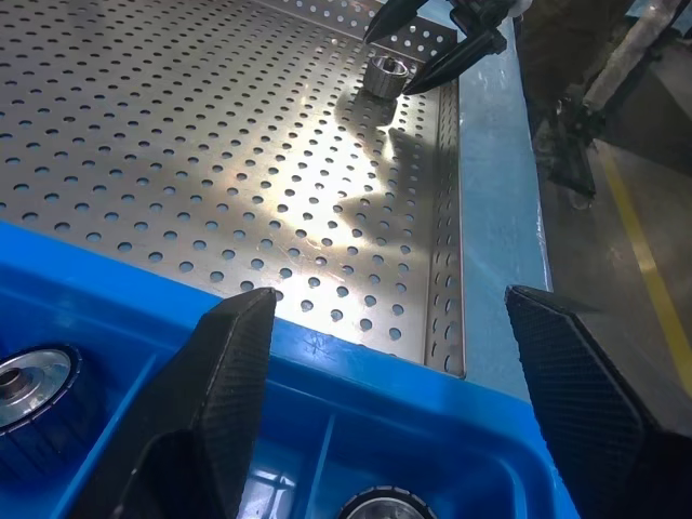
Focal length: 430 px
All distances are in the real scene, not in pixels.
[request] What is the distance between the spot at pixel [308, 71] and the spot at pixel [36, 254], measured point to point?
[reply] around 29.7 centimeters
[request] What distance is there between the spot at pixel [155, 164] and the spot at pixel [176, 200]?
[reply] around 3.4 centimeters
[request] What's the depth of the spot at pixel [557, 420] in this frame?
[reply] around 8.0 centimeters
